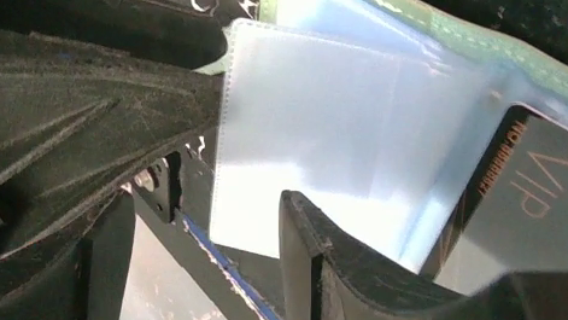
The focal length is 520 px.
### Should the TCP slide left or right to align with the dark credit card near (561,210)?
right

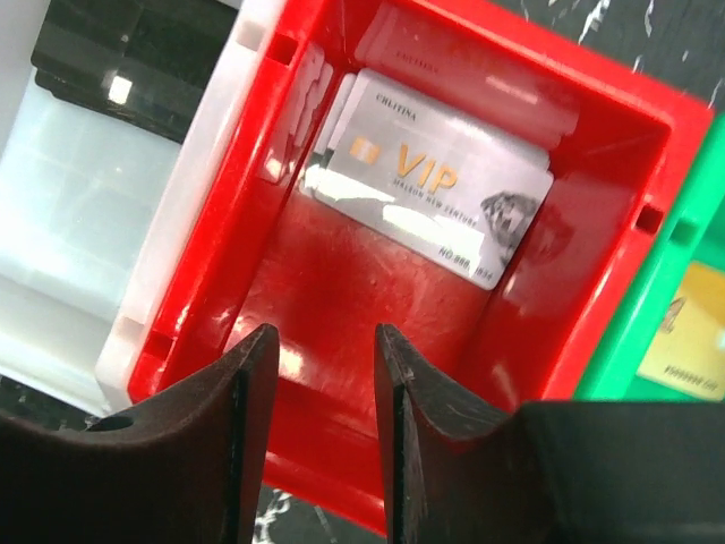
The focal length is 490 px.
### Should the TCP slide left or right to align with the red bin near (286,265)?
left

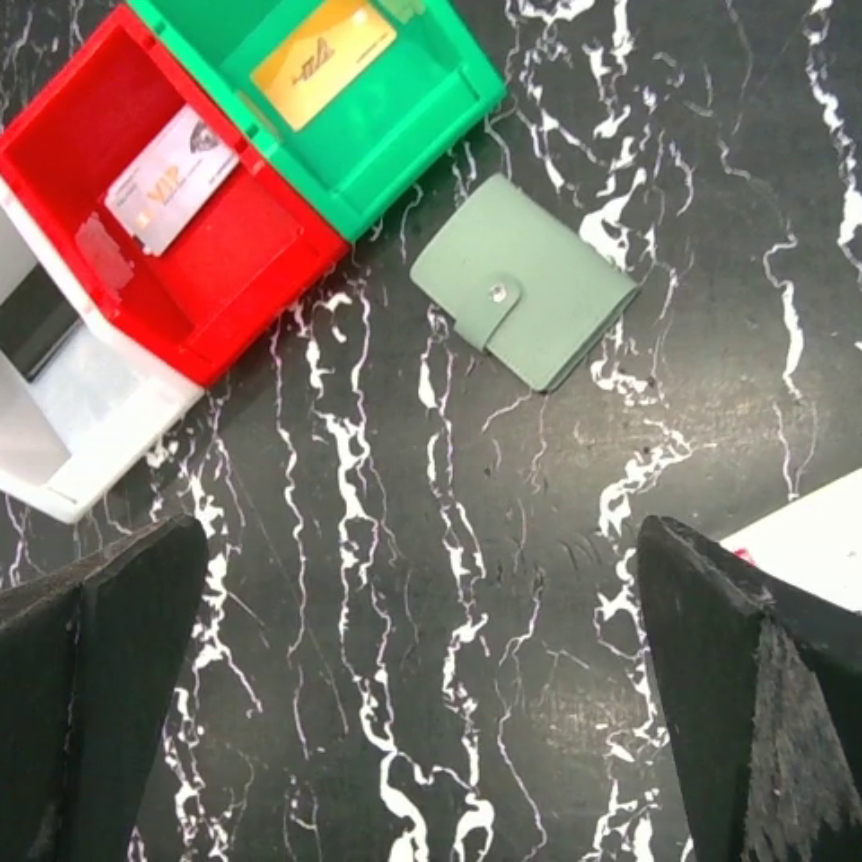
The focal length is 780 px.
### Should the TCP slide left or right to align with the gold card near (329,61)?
left

